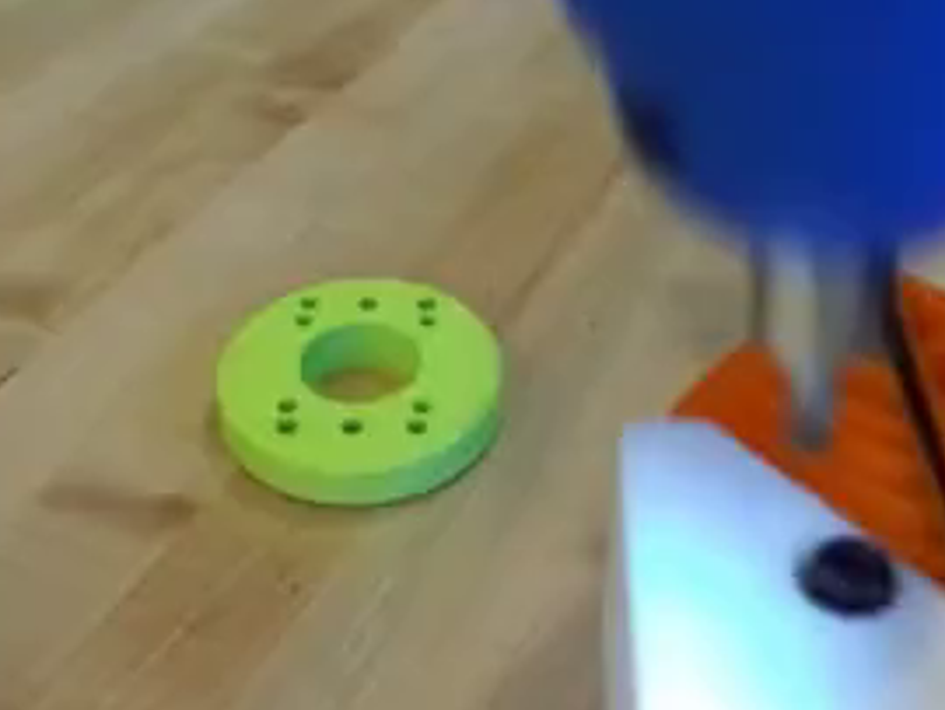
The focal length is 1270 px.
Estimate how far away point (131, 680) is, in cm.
32.6
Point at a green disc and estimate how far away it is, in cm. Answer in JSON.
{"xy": [344, 449], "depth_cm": 36.9}
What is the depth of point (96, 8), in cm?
62.1
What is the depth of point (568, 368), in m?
0.43
